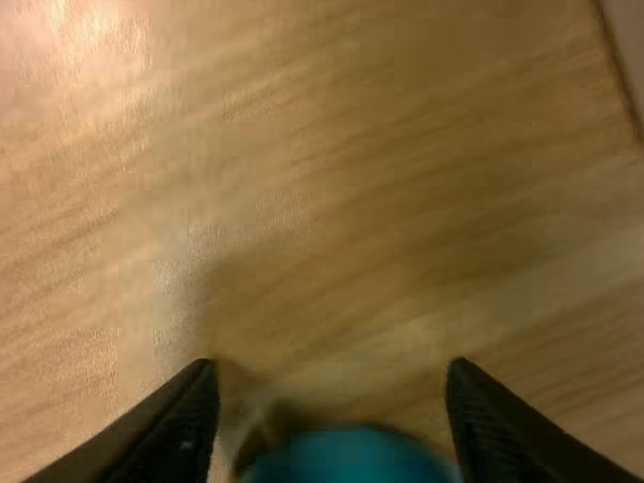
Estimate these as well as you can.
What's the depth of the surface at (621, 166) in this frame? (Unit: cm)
Around 9.0 cm.
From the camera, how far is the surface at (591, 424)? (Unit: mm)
Somewhere near 101 mm.
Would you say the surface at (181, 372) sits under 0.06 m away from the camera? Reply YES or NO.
NO
